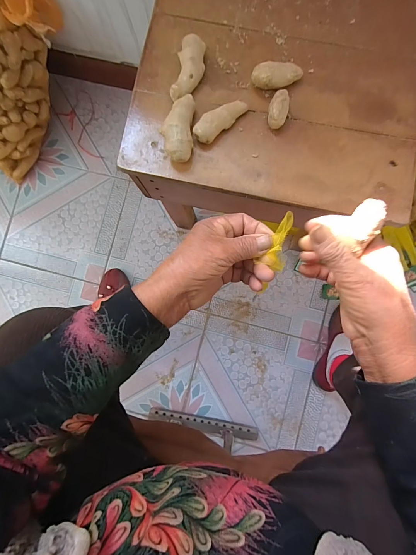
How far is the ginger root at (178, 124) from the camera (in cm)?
37.2
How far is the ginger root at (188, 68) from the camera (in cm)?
38.1
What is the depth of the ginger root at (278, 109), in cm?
37.2
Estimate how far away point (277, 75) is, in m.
0.36
